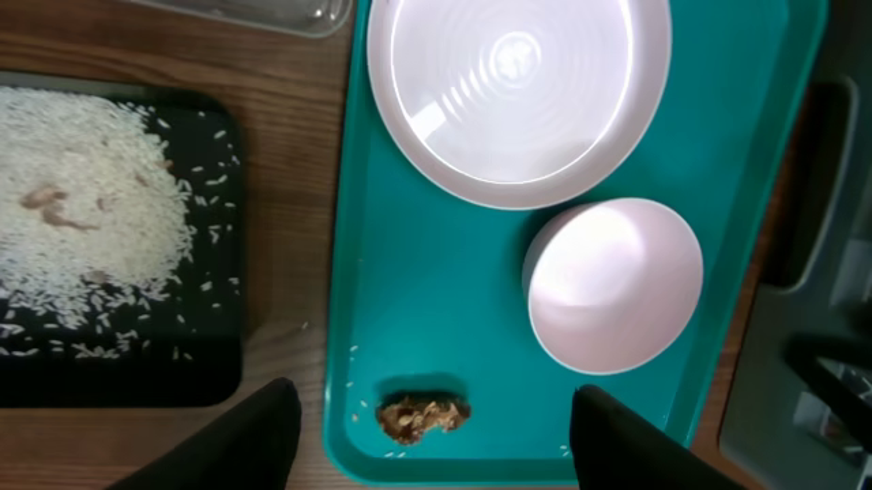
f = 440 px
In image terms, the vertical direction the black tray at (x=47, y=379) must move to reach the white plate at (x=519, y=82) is up.
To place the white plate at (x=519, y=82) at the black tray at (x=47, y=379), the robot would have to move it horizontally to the left in the image.
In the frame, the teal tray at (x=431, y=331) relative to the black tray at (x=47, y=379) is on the right.
